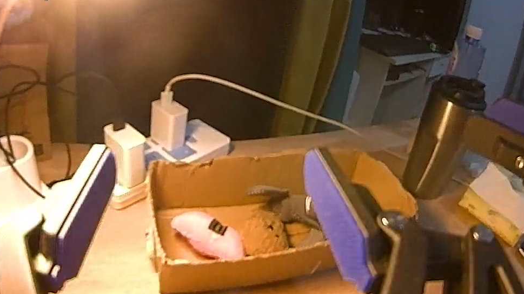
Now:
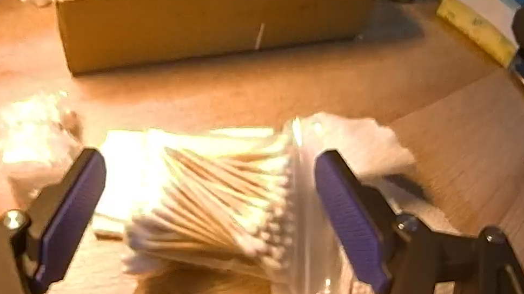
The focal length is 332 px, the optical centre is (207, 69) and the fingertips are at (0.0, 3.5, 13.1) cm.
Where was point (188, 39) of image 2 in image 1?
[261, 276]
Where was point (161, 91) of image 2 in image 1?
out of view
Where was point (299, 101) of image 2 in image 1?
out of view
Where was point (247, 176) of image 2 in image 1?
out of view
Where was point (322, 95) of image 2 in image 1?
out of view
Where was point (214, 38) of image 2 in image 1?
[281, 274]
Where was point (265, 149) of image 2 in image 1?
out of view
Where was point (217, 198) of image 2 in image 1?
out of view
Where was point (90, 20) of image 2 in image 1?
[190, 273]
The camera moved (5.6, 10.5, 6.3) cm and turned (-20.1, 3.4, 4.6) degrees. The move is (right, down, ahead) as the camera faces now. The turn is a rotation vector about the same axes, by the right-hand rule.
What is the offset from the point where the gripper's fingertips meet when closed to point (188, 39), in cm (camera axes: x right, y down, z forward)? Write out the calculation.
Same point in image 1: (261, 276)
Lens distortion: too large to triangulate
Depth by eye ≈ 23.7 cm
Right of the camera = (x - centre x) × depth / focal length = (188 - 207) × 23.7 / 332 = -1.4 cm
Down from the camera = (y - centre y) × depth / focal length = (39 - 69) × 23.7 / 332 = -2.1 cm
From the fingertips = (right, down, depth) - fingertips = (-1.4, -2.1, 23.7) - (0.0, 3.5, 13.1) = (-1.4, -5.6, 10.6) cm
Is that point where the fingertips would close? no
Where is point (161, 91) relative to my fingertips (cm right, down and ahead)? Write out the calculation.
Same point in image 1: out of view, so can't triangulate
Depth by eye ≈ 22.9 cm
Right of the camera = (x - centre x) × depth / focal length = (161 - 207) × 22.9 / 332 = -3.2 cm
Down from the camera = (y - centre y) × depth / focal length = (91 - 69) × 22.9 / 332 = 1.5 cm
From the fingertips = (right, down, depth) - fingertips = (-3.2, 1.5, 22.9) - (0.0, 3.5, 13.1) = (-3.2, -2.0, 9.8) cm
Is that point where the fingertips would close? no
